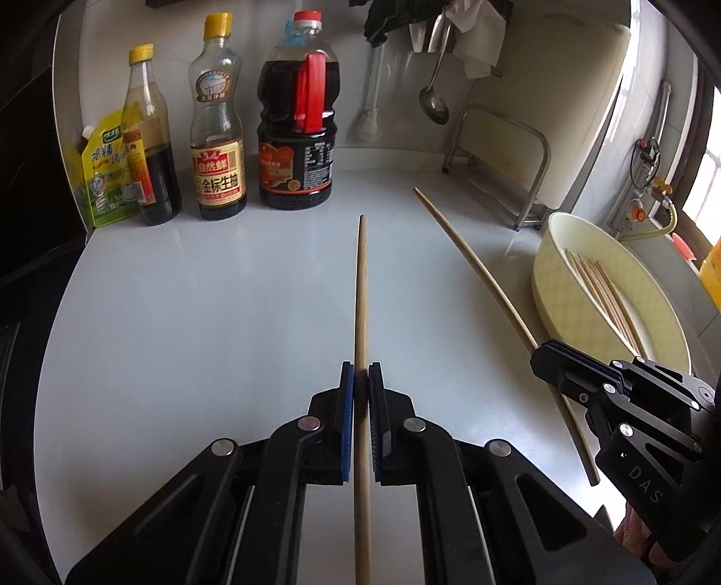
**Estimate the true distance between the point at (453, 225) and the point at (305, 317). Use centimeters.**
That's roughly 25 centimeters.

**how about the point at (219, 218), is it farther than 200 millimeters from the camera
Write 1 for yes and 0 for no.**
1

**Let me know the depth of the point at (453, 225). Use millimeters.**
It's 363 millimeters away.

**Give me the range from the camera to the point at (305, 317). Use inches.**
The depth is 9 inches.

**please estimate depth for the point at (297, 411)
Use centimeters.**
Depth: 17 centimeters.

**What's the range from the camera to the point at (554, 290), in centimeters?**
About 22 centimeters from the camera.

